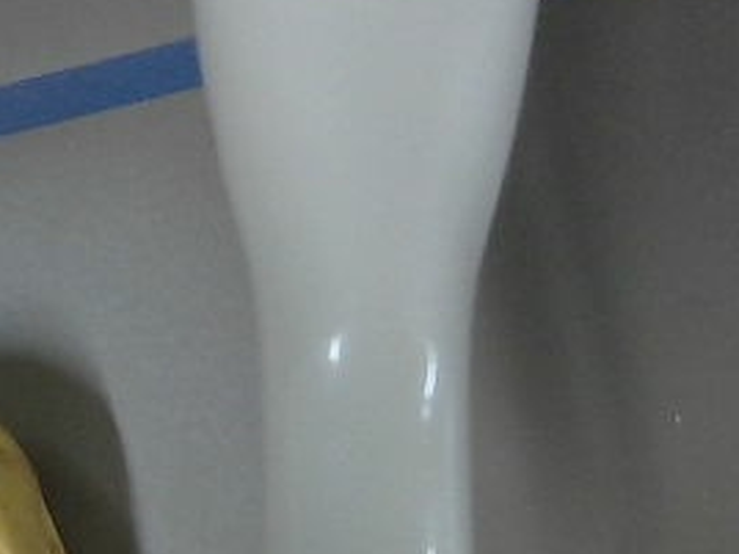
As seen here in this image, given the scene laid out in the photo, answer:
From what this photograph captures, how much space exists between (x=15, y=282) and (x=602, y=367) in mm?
129

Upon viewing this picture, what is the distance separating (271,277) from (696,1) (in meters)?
0.161

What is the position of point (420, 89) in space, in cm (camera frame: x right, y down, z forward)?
(0.5, -2.0, 13.9)

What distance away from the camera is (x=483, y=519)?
0.286m

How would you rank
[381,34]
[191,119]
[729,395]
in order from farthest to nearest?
1. [729,395]
2. [191,119]
3. [381,34]

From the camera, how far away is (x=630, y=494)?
28.8cm

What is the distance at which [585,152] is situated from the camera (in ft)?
0.902

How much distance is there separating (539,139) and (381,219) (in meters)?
0.141

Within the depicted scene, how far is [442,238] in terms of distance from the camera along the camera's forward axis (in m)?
0.141

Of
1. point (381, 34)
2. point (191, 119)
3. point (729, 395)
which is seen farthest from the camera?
point (729, 395)

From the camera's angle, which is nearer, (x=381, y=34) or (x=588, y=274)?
(x=381, y=34)

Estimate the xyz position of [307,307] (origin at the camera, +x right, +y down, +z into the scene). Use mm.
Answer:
(-7, 3, 139)

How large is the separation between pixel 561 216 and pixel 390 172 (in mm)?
143

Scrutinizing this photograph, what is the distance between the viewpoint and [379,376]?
138 millimetres

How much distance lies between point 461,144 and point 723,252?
0.154 m

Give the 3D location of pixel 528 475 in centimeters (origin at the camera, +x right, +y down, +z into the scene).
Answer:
(3.5, 4.4, 28.5)

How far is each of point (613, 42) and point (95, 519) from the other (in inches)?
5.94

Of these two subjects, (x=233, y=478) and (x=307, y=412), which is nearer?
(x=307, y=412)

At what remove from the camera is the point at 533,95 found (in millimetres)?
272

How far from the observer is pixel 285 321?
0.140 m

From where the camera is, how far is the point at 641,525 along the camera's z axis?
29.0 cm

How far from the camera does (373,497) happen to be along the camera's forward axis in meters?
0.137
